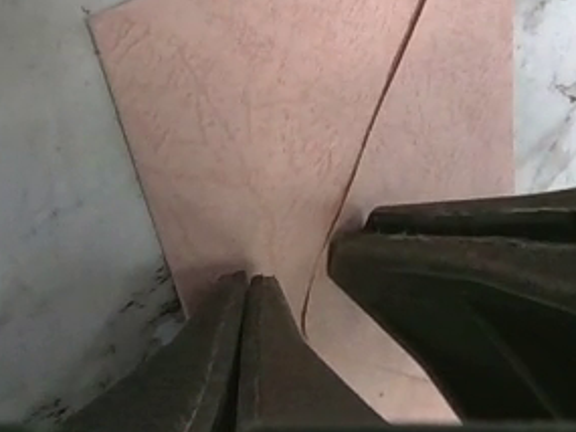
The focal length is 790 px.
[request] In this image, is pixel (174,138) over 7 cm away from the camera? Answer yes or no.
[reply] Yes.
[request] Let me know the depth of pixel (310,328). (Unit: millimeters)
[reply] Somewhere near 173 mm.
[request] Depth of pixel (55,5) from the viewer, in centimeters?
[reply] Roughly 11.3 cm from the viewpoint.
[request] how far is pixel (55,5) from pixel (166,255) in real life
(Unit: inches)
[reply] About 1.9 in apart.
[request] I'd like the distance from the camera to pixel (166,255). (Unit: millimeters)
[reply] 140 mm.
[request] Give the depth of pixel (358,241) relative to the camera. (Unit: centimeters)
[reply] Pixel (358,241) sits about 16.2 cm away.
